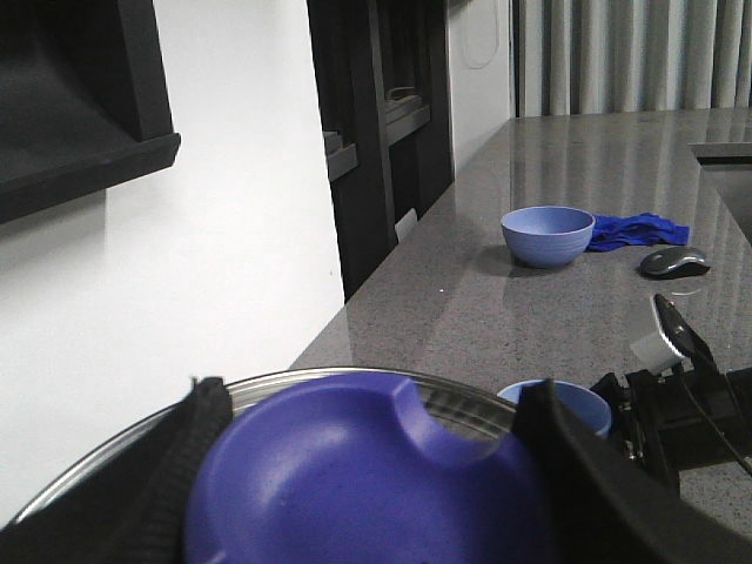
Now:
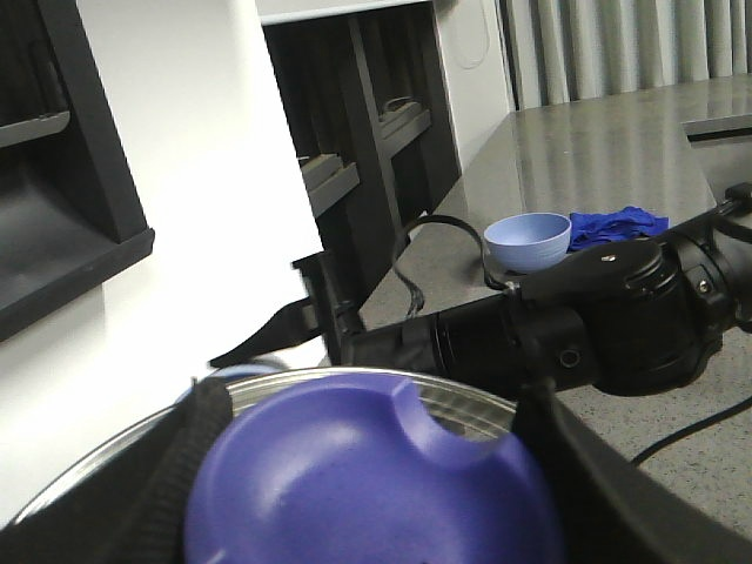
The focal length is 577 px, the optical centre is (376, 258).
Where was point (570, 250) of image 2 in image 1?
[588, 249]
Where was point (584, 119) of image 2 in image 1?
[584, 132]
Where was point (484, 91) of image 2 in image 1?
[487, 94]
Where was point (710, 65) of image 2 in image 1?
[713, 96]
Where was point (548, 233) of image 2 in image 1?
[570, 226]
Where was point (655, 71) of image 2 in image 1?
[658, 95]
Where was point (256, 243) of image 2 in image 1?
[271, 190]
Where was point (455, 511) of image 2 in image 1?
moved
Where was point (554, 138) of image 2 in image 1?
[557, 145]
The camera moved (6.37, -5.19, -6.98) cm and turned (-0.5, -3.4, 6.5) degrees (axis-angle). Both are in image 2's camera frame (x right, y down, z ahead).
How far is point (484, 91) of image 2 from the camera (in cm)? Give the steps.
Match in image 1: (487, 94)
Lens distortion: small
With the camera's turn undone = (487, 94) rotated by (0.5, 3.4, -6.5) degrees = (503, 73)
Disparity in x = 503 - 484 = 19 px
Pixels from centre = 503 - 376 = 127 px
Depth = (focal length * move right - pixels from centre * move ahead) / disparity = (577 * 6.37 - 127 * (-6.98)) / 19 = (3675.49 - (-886.46)) / 19 = 4561.95 / 19 = 240.1 cm
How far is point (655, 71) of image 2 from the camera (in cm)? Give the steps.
Match in image 1: (658, 95)
Lens distortion: small
With the camera's turn undone = (658, 95) rotated by (0.5, 3.4, -6.5) degrees = (681, 51)
Disparity in x = 681 - 655 = 26 px
Pixels from centre = 681 - 376 = 305 px
Depth = (focal length * move right - pixels from centre * move ahead) / disparity = (577 * 6.37 - 305 * (-6.98)) / 26 = (3675.49 - (-2128.9)) / 26 = 5804.39 / 26 = 223.2 cm
